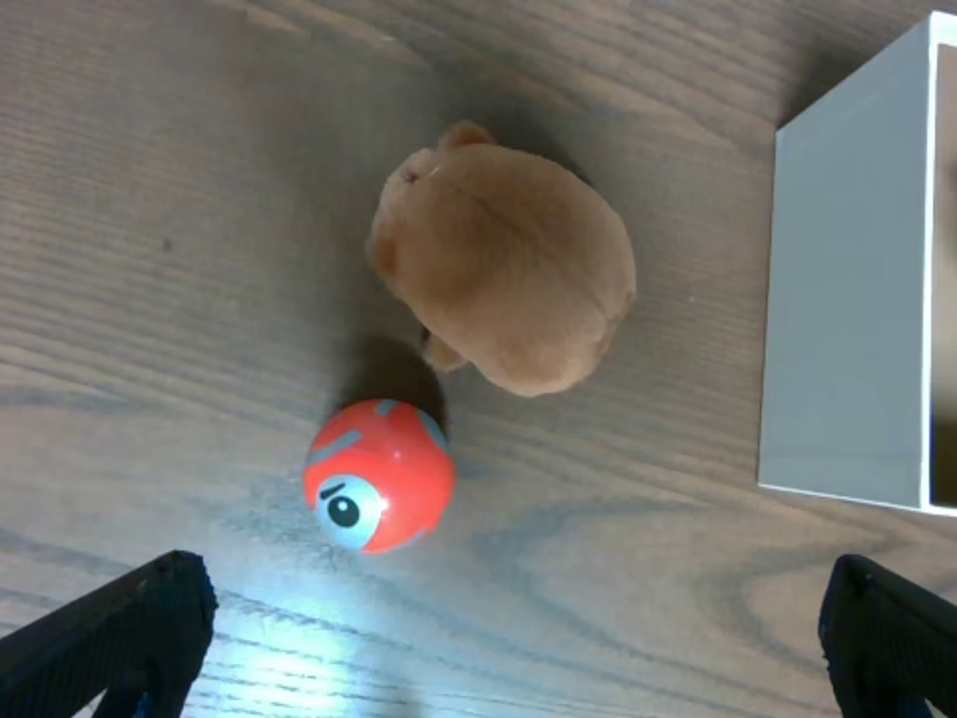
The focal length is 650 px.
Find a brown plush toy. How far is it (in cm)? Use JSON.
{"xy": [499, 242], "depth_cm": 22.7}
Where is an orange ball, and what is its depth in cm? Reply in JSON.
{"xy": [379, 465], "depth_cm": 23.1}
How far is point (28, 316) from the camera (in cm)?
26.8
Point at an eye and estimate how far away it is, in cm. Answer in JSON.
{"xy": [349, 499], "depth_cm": 23.0}
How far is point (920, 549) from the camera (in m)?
0.331
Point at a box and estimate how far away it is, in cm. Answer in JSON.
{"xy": [952, 365], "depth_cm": 34.2}
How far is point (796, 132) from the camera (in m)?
0.325
